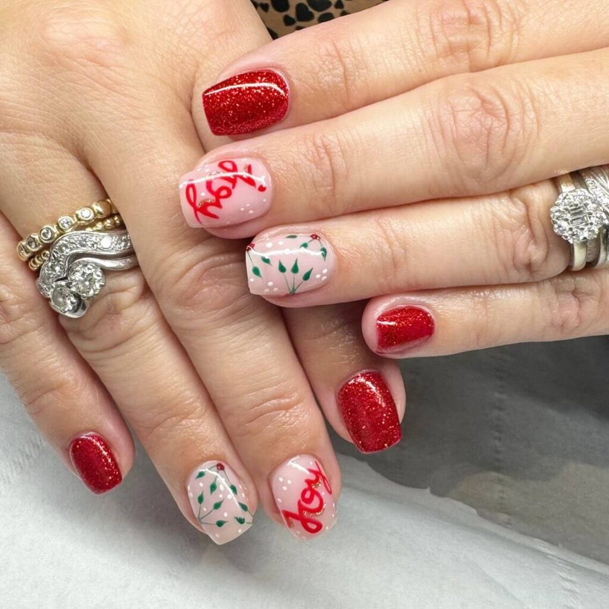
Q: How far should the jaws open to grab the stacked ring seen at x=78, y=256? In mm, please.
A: 21mm.
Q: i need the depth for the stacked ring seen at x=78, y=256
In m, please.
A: 0.187m.
